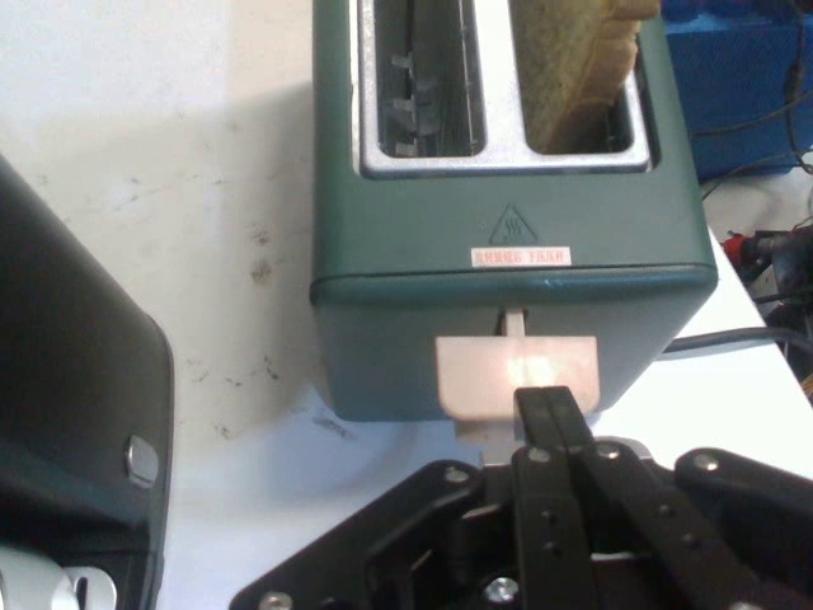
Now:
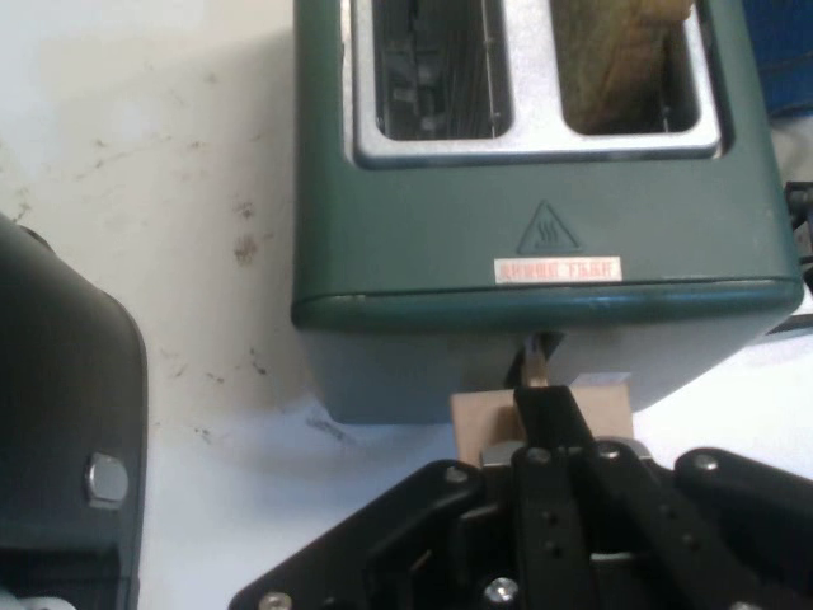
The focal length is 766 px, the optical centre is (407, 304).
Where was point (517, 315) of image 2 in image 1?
[490, 293]
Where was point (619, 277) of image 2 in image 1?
[569, 263]
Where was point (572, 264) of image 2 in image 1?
[532, 252]
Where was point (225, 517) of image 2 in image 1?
[241, 503]
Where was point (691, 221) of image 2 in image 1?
[627, 220]
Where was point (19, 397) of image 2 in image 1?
[79, 372]
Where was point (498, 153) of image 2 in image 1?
[474, 167]
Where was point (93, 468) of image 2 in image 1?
[131, 448]
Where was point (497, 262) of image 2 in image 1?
[473, 250]
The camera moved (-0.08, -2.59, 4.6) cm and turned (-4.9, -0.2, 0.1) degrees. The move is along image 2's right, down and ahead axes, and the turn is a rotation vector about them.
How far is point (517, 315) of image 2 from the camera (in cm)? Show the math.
Match in image 1: (490, 293)
Lens distortion: small
Without the rotation = (490, 293) rotated by (4.9, 0.2, -0.1) degrees = (493, 227)
Parallax in y = 227 - 315 = -88 px
Pixels from centre = 227 - 304 = -77 px
Depth = (focal length * move down - pixels from centre * move ahead) / parallax = (766 * (-2.59) - (-77) * 4.6) / (-88) = (-1983.94 - (-354.2)) / (-88) = -1629.74 / (-88) = 18.5 cm
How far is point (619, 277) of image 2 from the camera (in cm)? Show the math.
Match in image 1: (569, 263)
Lens distortion: small
Without the rotation = (569, 263) rotated by (4.9, 0.2, -0.1) degrees = (573, 196)
Parallax in y = 196 - 277 = -81 px
Pixels from centre = 196 - 304 = -108 px
Depth = (focal length * move down - pixels from centre * move ahead) / parallax = (766 * (-2.59) - (-108) * 4.6) / (-81) = (-1983.94 - (-496.8)) / (-81) = -1487.14 / (-81) = 18.4 cm
